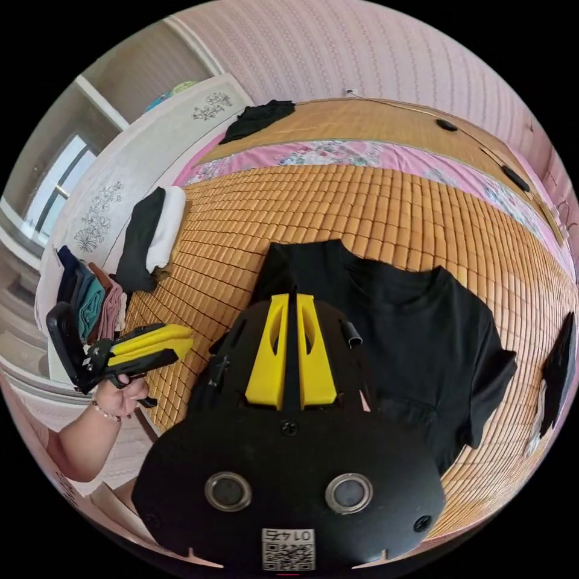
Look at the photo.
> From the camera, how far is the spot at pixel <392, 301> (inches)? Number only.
9.0
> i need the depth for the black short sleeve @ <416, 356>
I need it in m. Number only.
0.190
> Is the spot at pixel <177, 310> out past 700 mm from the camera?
No.
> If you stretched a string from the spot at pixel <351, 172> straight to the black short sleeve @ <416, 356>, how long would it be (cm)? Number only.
43.3
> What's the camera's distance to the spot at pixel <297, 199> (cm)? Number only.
37.0
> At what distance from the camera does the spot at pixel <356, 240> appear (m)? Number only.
0.283
